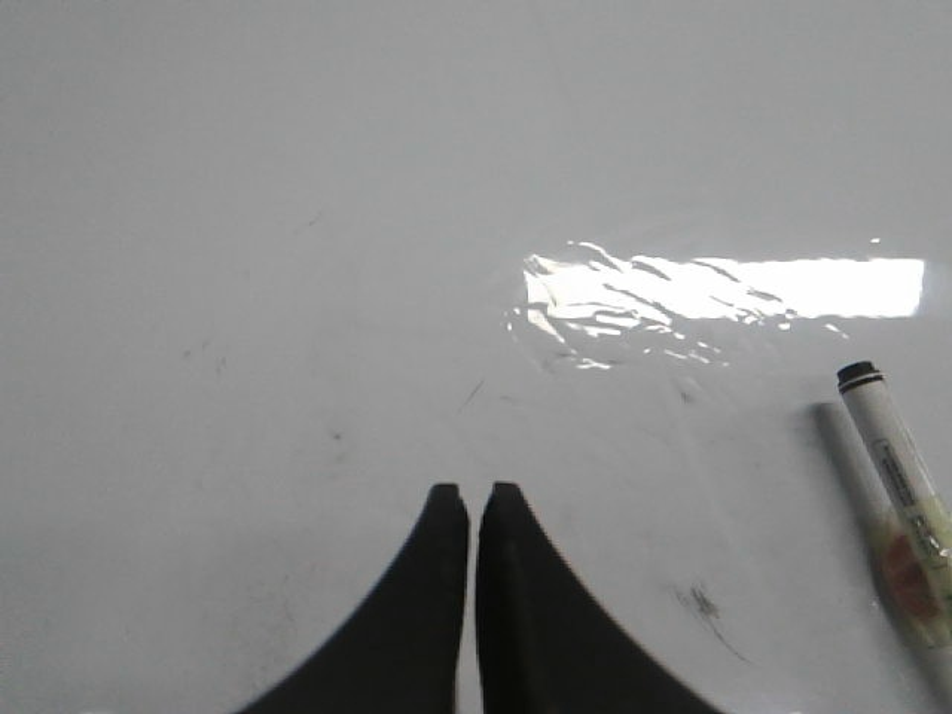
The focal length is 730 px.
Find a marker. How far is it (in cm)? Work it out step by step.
Position in the image: (917, 543)
Endpoints: (875, 367), (939, 645)
Span in pixels = √((939 - 875)² + (645 - 367)²) = 285 px
Actual span ≈ 9.7 cm
Depth = focal length × actual span / span in pixels = 730 × 9.7 / 285 = 24.8 cm
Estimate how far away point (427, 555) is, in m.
0.088
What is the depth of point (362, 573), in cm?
25.8
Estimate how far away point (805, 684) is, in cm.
24.7
